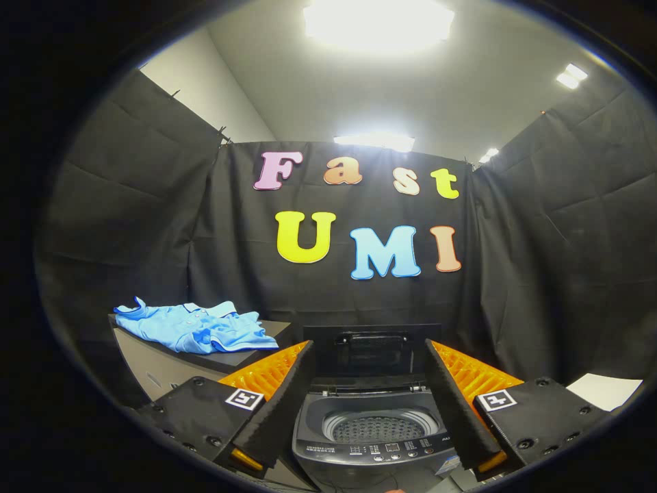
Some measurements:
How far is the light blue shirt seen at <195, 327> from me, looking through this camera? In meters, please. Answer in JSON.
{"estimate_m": 0.305}
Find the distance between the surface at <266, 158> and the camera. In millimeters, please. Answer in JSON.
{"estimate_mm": 1372}
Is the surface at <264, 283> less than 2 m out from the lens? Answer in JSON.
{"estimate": true}
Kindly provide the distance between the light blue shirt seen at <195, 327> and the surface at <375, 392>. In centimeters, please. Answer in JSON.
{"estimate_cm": 45.3}
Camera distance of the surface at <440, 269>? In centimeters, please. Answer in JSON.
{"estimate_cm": 109.6}
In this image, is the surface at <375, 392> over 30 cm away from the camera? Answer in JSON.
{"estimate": true}
